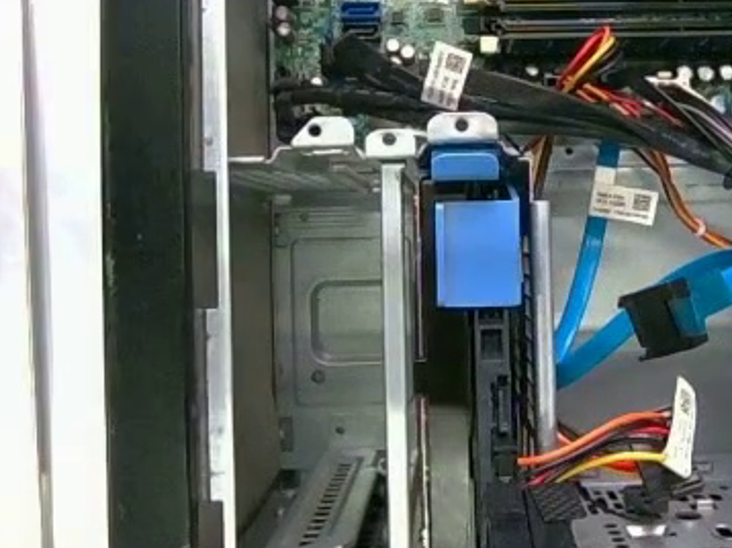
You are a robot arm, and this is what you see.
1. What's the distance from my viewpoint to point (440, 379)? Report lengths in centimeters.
about 20.7 cm
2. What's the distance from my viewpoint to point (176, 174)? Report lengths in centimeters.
about 18.9 cm
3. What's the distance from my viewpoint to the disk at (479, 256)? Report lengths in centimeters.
about 20.0 cm
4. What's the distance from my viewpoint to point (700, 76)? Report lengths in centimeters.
about 31.3 cm
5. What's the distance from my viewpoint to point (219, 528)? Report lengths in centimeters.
about 20.0 cm
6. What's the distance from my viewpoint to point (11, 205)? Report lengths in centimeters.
about 37.9 cm
